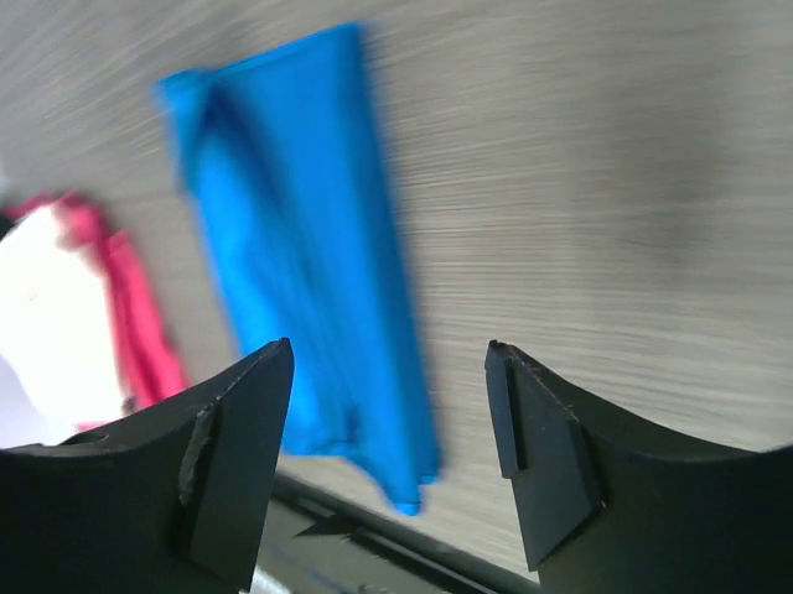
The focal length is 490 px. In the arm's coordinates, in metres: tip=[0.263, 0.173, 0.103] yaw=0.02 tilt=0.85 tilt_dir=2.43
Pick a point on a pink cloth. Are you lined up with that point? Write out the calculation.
Pink cloth: at (150, 364)
Going straight down, the gripper lands at: (517, 288)
Gap right in the image: about -0.364 m
Gap up in the image: about -0.156 m
Image right, in the arm's axes = (cos(yaw), sin(yaw)) = (cos(0.02), sin(0.02)) = (1.000, 0.020)
Image up, in the arm's axes = (-sin(yaw), cos(yaw)) = (-0.020, 1.000)
Move = gap right * image right + gap up * image up = -0.364 * (1.000, 0.020) + (-0.156) * (-0.020, 1.000) = (-0.361, -0.163) m
Target = tip + move = (0.263, 0.173) + (-0.361, -0.163) = (-0.098, 0.010) m
Length of the move = sqrt((-0.361)^2 + (-0.163)^2) = 0.396 m
Lined up (within 0.02 m)? 0.396 >= 0.02, so no
